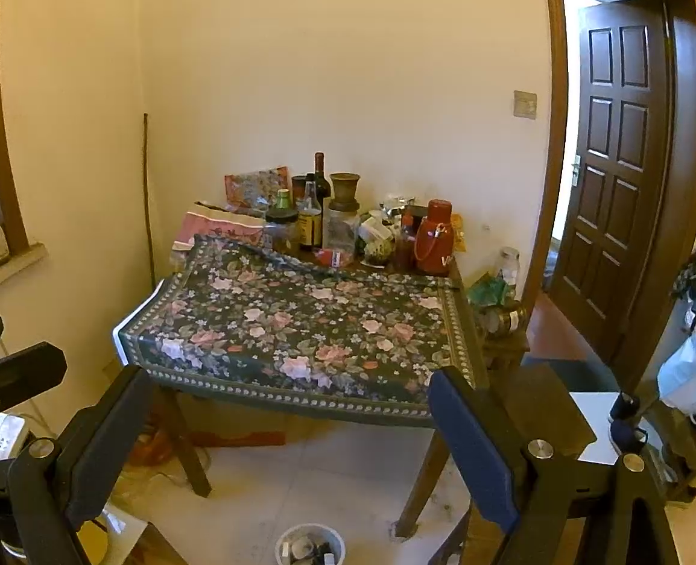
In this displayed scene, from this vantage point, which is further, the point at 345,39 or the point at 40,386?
the point at 345,39

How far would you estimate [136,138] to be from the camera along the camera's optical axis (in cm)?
120.7

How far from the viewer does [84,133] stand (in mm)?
934

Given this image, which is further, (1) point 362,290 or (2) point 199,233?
(2) point 199,233

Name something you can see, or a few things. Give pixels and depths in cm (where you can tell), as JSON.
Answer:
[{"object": "red thermos", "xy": [436, 239], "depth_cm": 92.8}, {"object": "open brown door", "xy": [612, 156]}, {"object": "white bowl", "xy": [310, 554], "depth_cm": 84.5}, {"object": "table", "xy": [298, 337], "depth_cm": 73.2}, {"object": "small red packet", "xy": [333, 256], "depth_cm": 98.2}]

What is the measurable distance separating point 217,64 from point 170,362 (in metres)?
1.039

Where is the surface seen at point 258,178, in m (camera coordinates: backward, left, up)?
(-1.269, 0.315, 0.376)

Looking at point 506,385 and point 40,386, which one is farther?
point 506,385

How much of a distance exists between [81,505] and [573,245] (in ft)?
8.261

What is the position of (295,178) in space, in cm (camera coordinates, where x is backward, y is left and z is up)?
(-115.2, 16.2, 33.5)

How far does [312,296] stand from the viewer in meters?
0.877

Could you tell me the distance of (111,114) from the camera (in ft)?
3.413

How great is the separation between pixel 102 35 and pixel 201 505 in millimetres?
1684

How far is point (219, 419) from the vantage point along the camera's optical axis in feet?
3.888

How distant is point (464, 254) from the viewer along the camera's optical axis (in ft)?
4.321

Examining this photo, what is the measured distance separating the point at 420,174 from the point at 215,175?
0.756 metres

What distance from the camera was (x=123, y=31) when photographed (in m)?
0.953

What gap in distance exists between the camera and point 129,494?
0.991 meters
